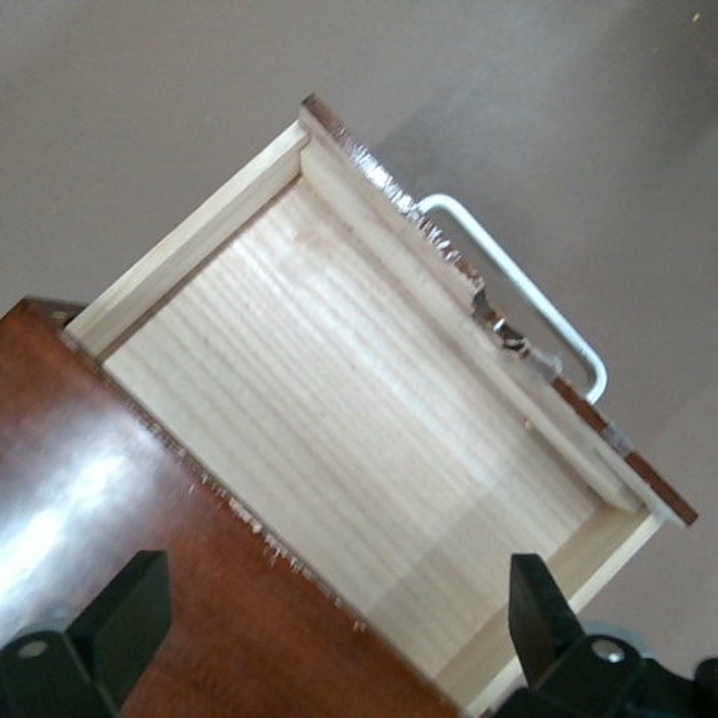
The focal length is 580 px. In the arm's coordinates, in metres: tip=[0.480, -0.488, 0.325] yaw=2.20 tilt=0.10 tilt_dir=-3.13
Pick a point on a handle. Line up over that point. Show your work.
Handle: at (545, 307)
Where the gripper would land: (342, 455)
Error right in the picture ≈ 0.130 m
Error up in the picture ≈ 0.095 m
Picture right, in the arm's axes = (cos(yaw), sin(yaw)) = (cos(2.20), sin(2.20)) = (-0.589, 0.808)
Picture up, in the arm's axes = (-sin(yaw), cos(yaw)) = (-0.808, -0.589)
Move = error right × picture right + error up × picture up = 0.130 × (-0.589, 0.808) + 0.095 × (-0.808, -0.589) = (-0.153, 0.049) m
New position = tip + move = (0.480, -0.488) + (-0.153, 0.049) = (0.327, -0.439) m
Distance to move = √((-0.153)² + 0.049²) = 0.161 m
Lined up already (within 0.02 m)? 0.161 ≥ 0.02, so no
